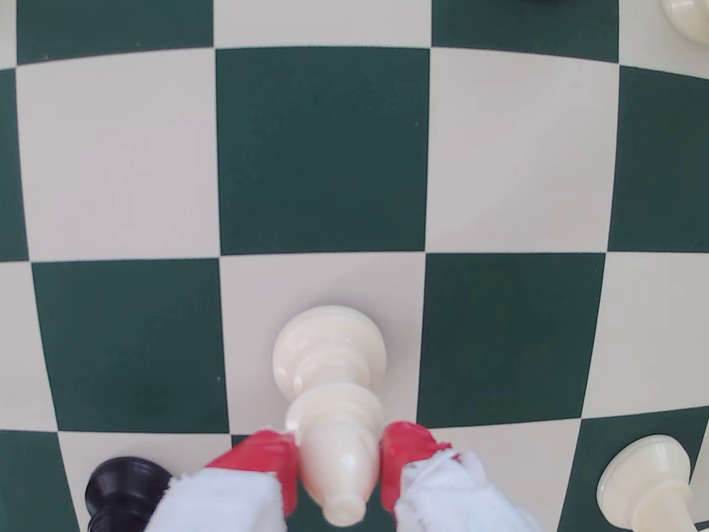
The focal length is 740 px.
| viewer distance to pixel (65, 44) (millimeters) | 117 |
| estimated depth of pixel (505, 184) (millimeters) | 132 |
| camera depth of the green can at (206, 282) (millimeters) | Not in frame |
| viewer distance to the pale cream square at (247, 346) (millimeters) | 137 |
